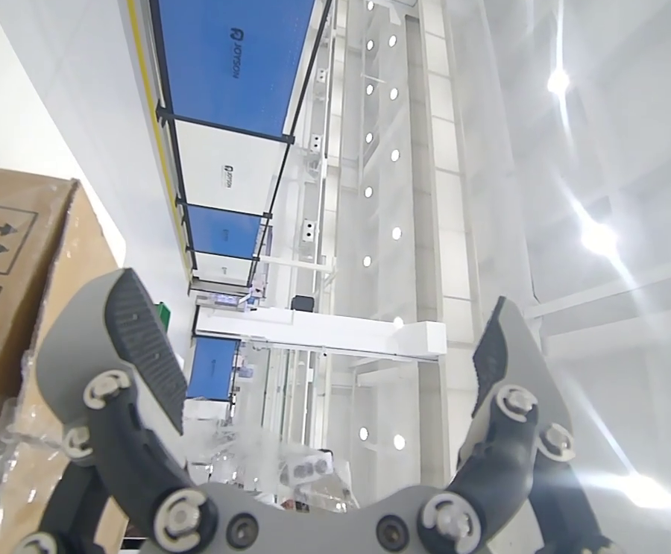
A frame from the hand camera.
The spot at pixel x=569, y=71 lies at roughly 164.3 in from the camera.
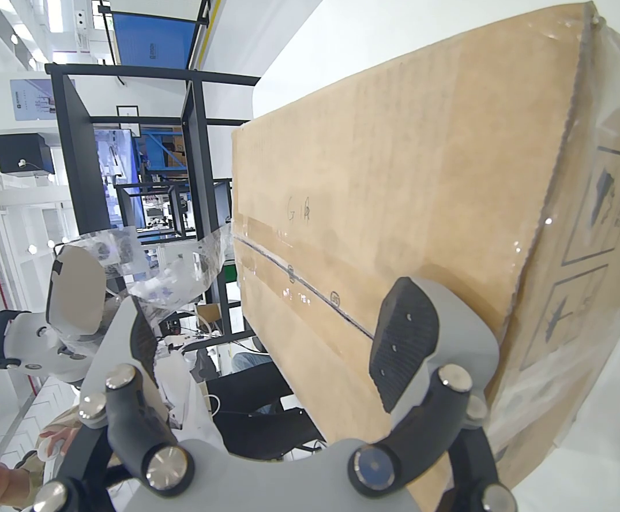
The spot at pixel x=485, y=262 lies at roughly 3.4 in from the camera.
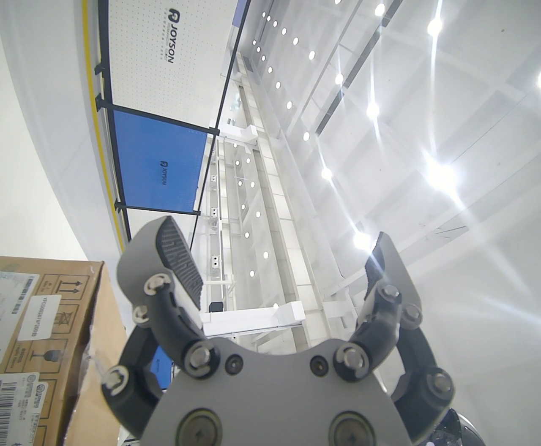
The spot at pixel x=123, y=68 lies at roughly 67.1 in from the camera.
